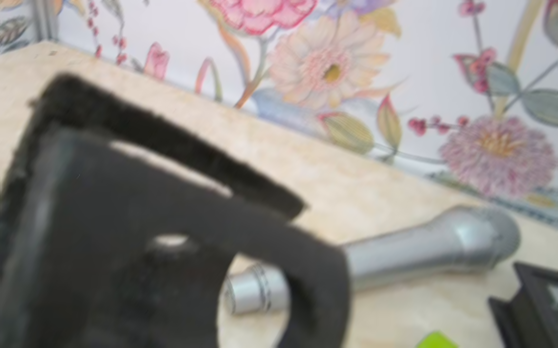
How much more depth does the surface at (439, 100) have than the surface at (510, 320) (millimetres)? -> 141 mm.
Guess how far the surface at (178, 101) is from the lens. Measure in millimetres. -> 547 mm.
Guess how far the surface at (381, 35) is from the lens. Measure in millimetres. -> 485 mm.
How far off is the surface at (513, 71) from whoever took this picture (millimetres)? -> 457 mm.
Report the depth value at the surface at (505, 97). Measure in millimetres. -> 469 mm.
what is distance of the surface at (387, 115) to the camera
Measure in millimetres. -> 517 mm.
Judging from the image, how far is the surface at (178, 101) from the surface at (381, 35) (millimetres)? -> 253 mm.
